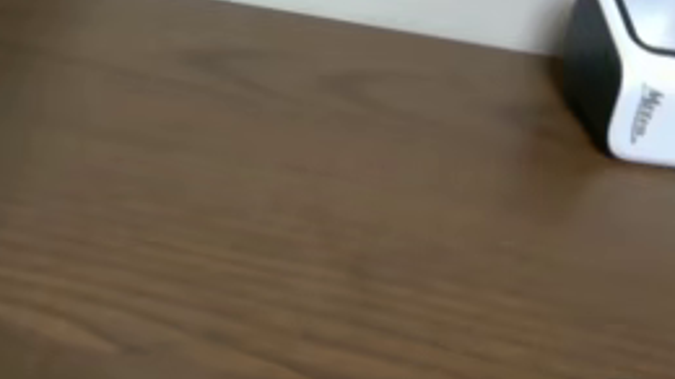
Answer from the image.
Q: What is the depth value of the spot at 120,16?
A: about 550 mm
Q: I want to know how far the spot at 419,112 is from the camera.
A: about 525 mm
Q: farther from camera: the spot at 388,76 or the spot at 172,284?
A: the spot at 388,76
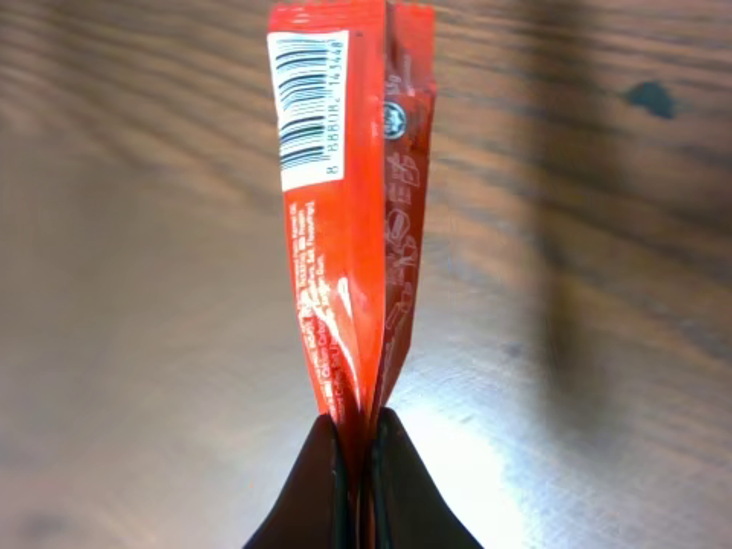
Q: What is the depth value of the spot at 322,86?
A: about 89 mm
Q: I want to know how far the spot at 73,420 is from the camera.
A: about 255 mm
Q: farther from camera: the spot at 627,476 or the spot at 90,435?
A: the spot at 90,435
